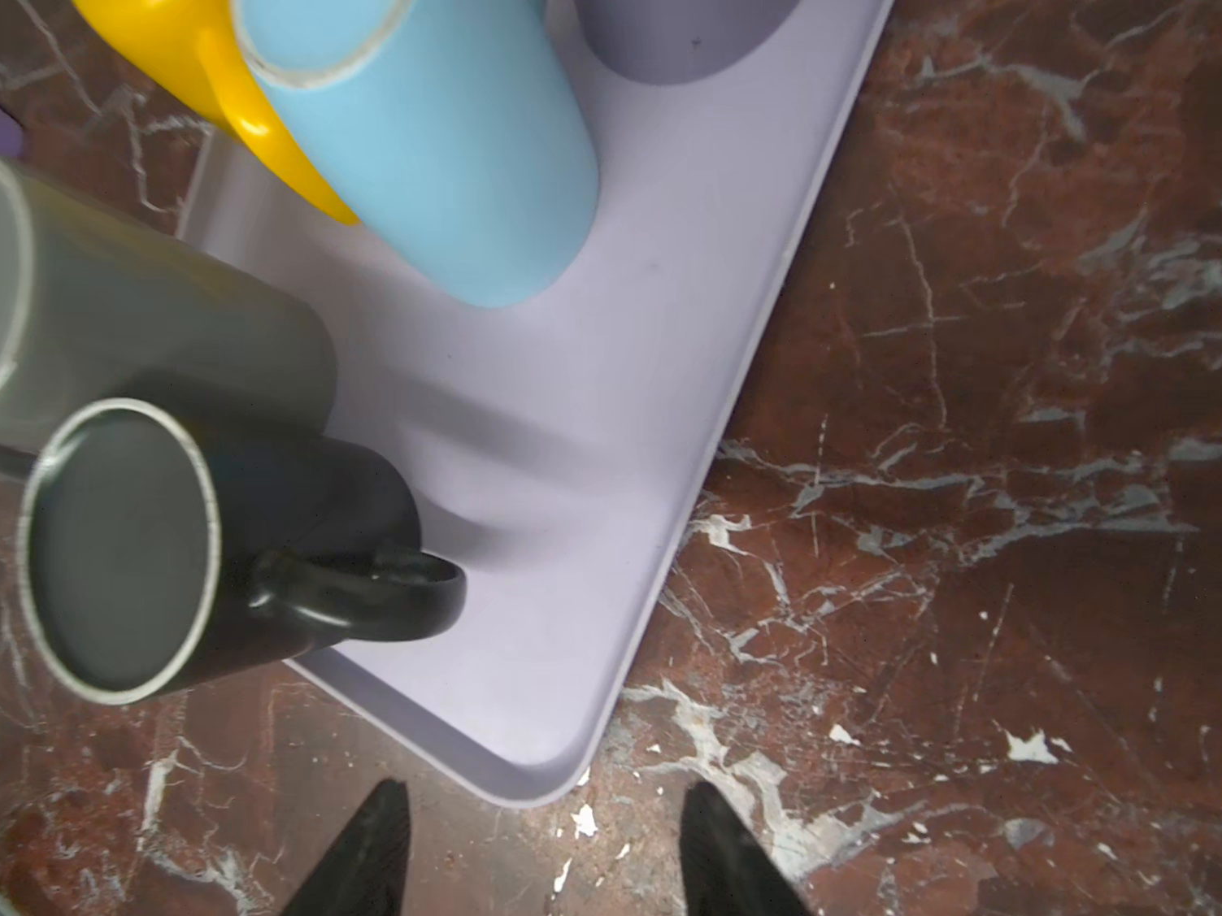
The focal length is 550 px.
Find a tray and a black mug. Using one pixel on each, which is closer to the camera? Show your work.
Tray: pixel (549, 411), depth: about 21.4 cm
Black mug: pixel (218, 543), depth: about 14.0 cm
Compare the depths: 14.0 < 21.4
Answer: black mug
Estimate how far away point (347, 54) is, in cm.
12.4
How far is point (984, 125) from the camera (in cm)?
17.3
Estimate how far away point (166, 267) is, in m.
0.18
